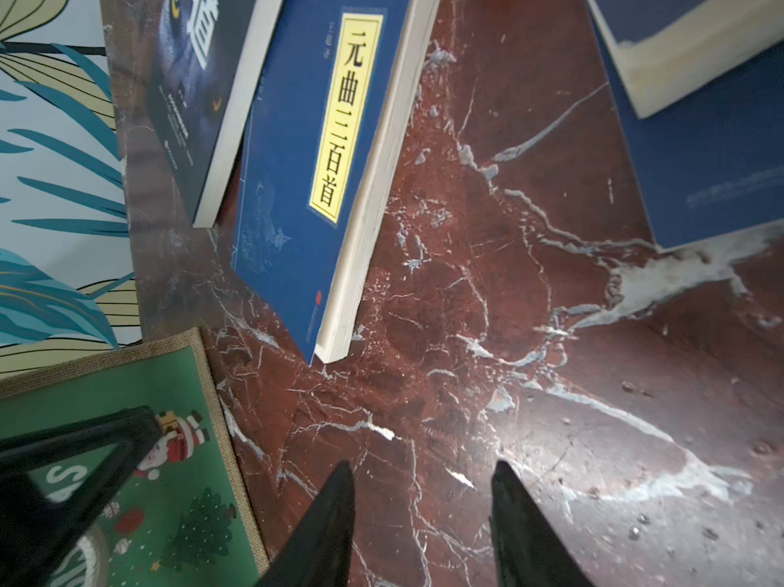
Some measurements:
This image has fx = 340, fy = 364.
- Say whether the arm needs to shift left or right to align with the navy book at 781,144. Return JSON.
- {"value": "right"}
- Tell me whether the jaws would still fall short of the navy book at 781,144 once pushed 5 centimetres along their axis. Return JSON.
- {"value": false}
